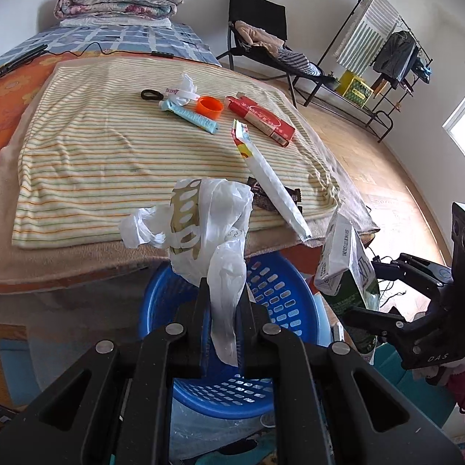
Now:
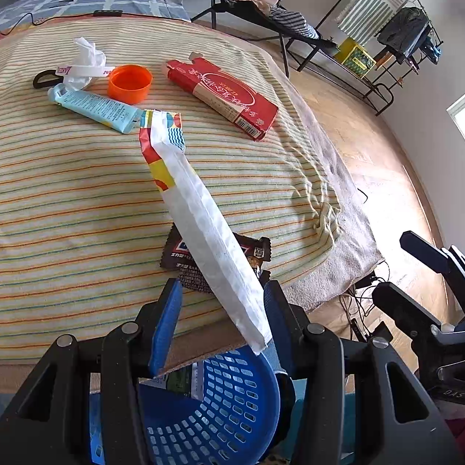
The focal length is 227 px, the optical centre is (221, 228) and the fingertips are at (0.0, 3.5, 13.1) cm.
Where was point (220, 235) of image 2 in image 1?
[277, 180]
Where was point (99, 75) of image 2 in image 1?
[193, 99]
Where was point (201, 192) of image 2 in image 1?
[265, 161]
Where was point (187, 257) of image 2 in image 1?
[259, 190]
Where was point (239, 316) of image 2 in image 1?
[291, 219]
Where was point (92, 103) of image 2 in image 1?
[191, 114]
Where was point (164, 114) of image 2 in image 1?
[240, 124]
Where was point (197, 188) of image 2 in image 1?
[263, 159]
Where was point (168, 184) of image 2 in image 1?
[248, 155]
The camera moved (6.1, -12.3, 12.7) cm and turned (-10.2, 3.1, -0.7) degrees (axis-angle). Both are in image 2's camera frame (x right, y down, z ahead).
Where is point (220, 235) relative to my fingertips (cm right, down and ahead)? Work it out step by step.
In image 1: (277, 180)
Lens distortion: small
Without the rotation = (277, 180) rotated by (10.2, -3.1, 0.7) degrees = (268, 137)
Disparity in y = 137 - 235 = -98 px
Pixels from centre = 137 - 228 = -91 px
Depth = (focal length * move down - pixels from centre * move ahead) / disparity = (227 * (-12.3) - (-91) * 12.7) / (-98) = (-2792.1 - (-1155.7)) / (-98) = -1636.4 / (-98) = 16.7 cm
Right of the camera = (x - centre x) * depth / focal length = (220 - 221) * 16.7 / 227 = -0.1 cm
Down from the camera = (y - centre y) * depth / focal length = (235 - 228) * 16.7 / 227 = 0.5 cm
From the fingertips = (right, down, depth) - fingertips = (-0.1, 0.5, 16.7) - (0.0, 3.5, 13.1) = (-0.1, -3.0, 3.6) cm
Between the fingers? no
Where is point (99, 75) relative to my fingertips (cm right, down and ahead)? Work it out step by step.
In image 1: (193, 99)
Lens distortion: too large to triangulate
Estimated depth: about 16.2 cm
Right of the camera: about -12.1 cm
Down from the camera: about -15.1 cm
From the fingertips = (right, down, depth) - fingertips = (-12.1, -15.1, 16.2) - (0.0, 3.5, 13.1) = (-12.1, -18.6, 3.1) cm
Between the fingers? no
